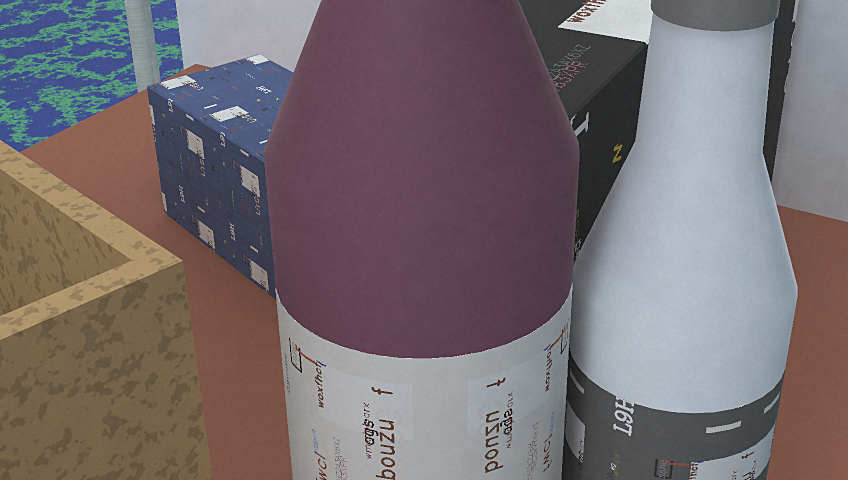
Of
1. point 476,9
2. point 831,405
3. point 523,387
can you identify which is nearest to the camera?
point 476,9

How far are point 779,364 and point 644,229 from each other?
5.6cm

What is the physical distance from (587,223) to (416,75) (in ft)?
0.387

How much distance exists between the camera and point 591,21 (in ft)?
1.257

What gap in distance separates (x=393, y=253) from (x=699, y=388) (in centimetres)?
9.7

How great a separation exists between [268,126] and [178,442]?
11.28 inches

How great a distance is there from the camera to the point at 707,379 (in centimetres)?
30.7

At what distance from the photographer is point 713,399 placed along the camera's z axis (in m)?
0.310

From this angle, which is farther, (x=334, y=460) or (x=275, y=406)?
(x=275, y=406)

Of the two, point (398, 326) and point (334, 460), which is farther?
point (334, 460)

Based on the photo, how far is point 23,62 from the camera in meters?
2.524

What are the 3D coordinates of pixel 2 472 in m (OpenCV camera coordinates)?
(-0.092, 0.051, 0.262)

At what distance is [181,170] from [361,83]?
368mm

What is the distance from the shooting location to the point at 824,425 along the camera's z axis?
48.5 cm

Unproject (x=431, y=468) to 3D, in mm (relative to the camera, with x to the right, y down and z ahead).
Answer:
(2, 56, 292)

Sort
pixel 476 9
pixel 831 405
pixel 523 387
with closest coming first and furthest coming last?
pixel 476 9, pixel 523 387, pixel 831 405

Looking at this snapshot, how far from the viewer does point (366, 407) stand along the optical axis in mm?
286

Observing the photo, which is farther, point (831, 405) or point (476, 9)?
point (831, 405)

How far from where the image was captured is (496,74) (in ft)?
0.847

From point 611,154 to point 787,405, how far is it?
0.190m

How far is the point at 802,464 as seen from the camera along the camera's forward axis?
465mm

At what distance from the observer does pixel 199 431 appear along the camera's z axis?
29.9cm

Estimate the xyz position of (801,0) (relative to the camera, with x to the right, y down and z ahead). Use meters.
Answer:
(0.186, -0.118, 0.589)
